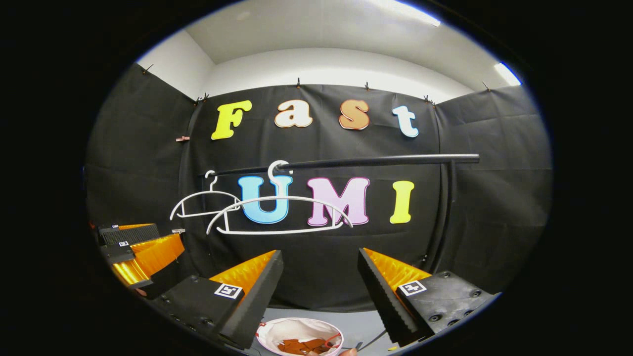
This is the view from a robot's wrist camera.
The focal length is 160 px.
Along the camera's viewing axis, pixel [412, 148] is 91 cm out.
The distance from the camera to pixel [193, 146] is 83 cm.
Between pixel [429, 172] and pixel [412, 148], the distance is 23 cm.
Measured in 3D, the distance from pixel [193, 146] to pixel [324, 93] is 103 cm.
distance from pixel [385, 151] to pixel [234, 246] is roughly 120 cm
